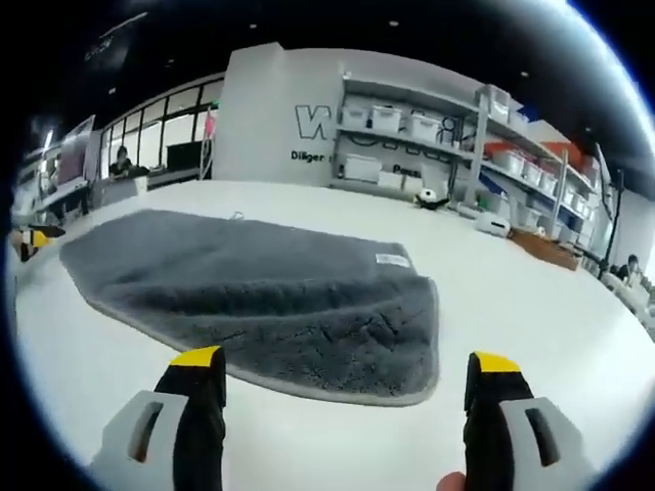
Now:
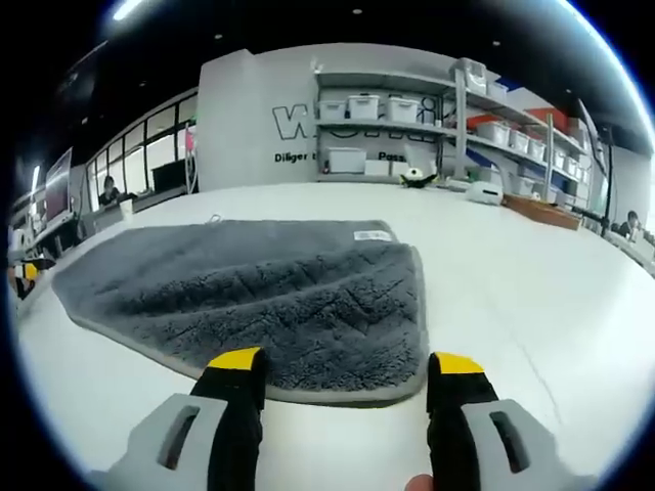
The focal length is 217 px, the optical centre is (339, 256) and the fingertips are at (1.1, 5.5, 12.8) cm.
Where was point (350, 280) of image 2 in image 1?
[383, 305]
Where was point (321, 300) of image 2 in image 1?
[359, 320]
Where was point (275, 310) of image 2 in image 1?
[320, 325]
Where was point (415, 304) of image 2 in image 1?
[432, 330]
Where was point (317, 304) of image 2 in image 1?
[356, 323]
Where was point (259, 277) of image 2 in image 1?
[301, 292]
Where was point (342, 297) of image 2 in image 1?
[376, 319]
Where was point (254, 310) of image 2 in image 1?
[299, 323]
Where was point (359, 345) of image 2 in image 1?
[387, 360]
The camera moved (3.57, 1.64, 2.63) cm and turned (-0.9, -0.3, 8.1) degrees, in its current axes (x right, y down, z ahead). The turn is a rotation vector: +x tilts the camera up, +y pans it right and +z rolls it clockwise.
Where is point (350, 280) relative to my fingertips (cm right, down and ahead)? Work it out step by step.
Same point in image 1: (383, 305)
Lens distortion: small
With the camera's turn undone = (383, 305) rotated by (0.9, 0.3, -8.1) degrees = (390, 295)
Parallax in x = 390 - 350 = 40 px
Pixels from centre = 390 - 339 = 51 px
Depth = (focal length × move right - pixels from centre × move ahead) / parallax = (217 × 3.57 - 51 × 2.63) / 40 = (774.69 - 134.13) / 40 = 640.56 / 40 = 16.0 cm
Right of the camera = (x - centre x) × depth / focal length = (350 - 339) × 16.0 / 217 = 0.8 cm
Down from the camera = (y - centre y) × depth / focal length = (280 - 256) × 16.0 / 217 = 1.8 cm
From the fingertips = (right, down, depth) - fingertips = (0.8, 1.8, 16.0) - (1.1, 5.5, 12.8) = (-0.3, -3.7, 3.2) cm
Is that point where the fingertips would close? no
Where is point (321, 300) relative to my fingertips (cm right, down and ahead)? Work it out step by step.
Same point in image 1: (359, 320)
Lens distortion: small
With the camera's turn undone = (359, 320) rotated by (0.9, 0.3, -8.1) degrees = (369, 313)
Parallax in x = 369 - 321 = 48 px
Pixels from centre = 369 - 339 = 30 px
Depth = (focal length × move right - pixels from centre × move ahead) / parallax = (217 × 3.57 - 30 × 2.63) / 48 = (774.69 - 78.9) / 48 = 695.79 / 48 = 14.5 cm
Right of the camera = (x - centre x) × depth / focal length = (321 - 339) × 14.5 / 217 = -1.2 cm
Down from the camera = (y - centre y) × depth / focal length = (300 - 256) × 14.5 / 217 = 2.9 cm
From the fingertips = (right, down, depth) - fingertips = (-1.2, 2.9, 14.5) - (1.1, 5.5, 12.8) = (-2.3, -2.6, 1.7) cm
Is that point where the fingertips would close? no
